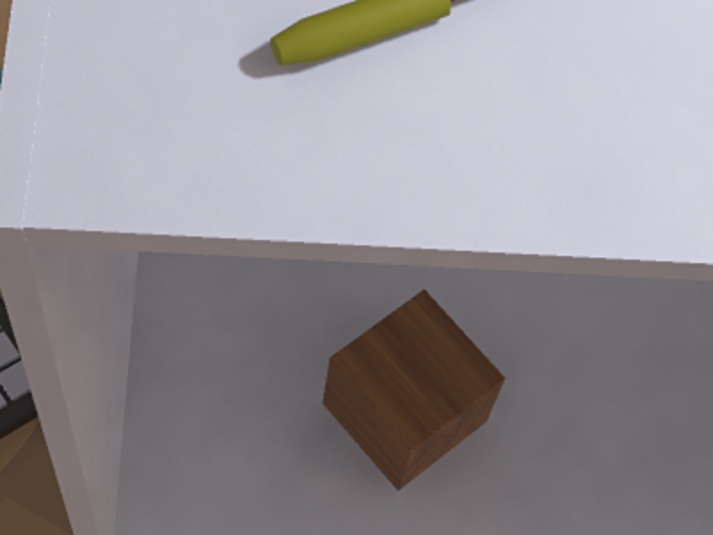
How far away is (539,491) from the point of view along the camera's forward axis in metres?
0.532

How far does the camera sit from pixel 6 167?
0.291 metres

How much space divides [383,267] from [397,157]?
26.7 centimetres

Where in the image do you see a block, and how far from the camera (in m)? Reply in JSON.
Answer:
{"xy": [411, 388], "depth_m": 0.501}

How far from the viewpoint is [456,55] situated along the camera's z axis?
311mm

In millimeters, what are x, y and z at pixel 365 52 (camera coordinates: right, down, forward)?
(2, -43, 310)

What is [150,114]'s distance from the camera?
30.0 cm

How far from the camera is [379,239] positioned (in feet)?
0.956

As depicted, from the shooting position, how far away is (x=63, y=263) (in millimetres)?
348

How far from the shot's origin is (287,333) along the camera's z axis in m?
0.551

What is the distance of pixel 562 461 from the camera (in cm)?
53.7

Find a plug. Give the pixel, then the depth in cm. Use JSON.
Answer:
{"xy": [381, 15], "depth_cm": 30.4}

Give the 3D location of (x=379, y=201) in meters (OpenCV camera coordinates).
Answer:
(0.004, -0.013, 0.295)

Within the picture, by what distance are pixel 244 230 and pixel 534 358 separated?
281 millimetres
